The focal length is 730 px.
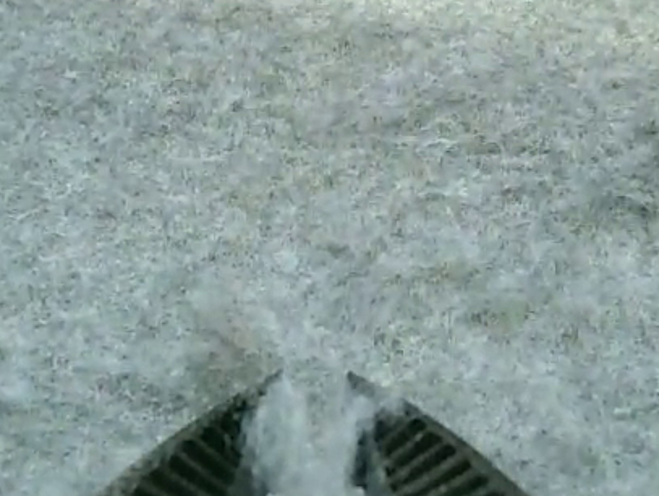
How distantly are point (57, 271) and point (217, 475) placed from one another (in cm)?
8.9

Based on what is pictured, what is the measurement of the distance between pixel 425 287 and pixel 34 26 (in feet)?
0.420

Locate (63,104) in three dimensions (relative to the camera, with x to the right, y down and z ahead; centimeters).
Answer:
(-7.0, -3.7, 19.4)

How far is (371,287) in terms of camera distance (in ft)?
0.580

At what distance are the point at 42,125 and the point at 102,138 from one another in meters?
0.016

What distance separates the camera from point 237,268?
17.7 centimetres

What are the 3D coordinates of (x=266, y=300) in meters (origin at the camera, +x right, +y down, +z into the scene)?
(-0.015, 0.013, 0.174)

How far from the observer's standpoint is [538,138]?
19.8 cm

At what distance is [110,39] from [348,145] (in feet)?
0.237

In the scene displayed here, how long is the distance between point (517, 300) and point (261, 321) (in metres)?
0.062

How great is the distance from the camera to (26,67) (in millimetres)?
199

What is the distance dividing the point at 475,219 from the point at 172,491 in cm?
11.3

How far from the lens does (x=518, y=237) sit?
0.185 m

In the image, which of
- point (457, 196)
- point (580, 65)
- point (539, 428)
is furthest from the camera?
point (580, 65)

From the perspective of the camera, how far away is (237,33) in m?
0.207

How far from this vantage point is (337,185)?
0.189 meters

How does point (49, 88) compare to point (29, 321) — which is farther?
point (49, 88)

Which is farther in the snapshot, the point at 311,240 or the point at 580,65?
the point at 580,65

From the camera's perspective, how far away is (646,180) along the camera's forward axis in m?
0.194

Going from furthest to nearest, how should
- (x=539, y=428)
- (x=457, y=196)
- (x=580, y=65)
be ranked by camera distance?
(x=580, y=65), (x=457, y=196), (x=539, y=428)

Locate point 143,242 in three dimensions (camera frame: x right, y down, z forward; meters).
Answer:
(-0.046, -0.001, 0.179)

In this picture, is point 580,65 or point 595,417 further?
point 580,65

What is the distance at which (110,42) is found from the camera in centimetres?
20.3
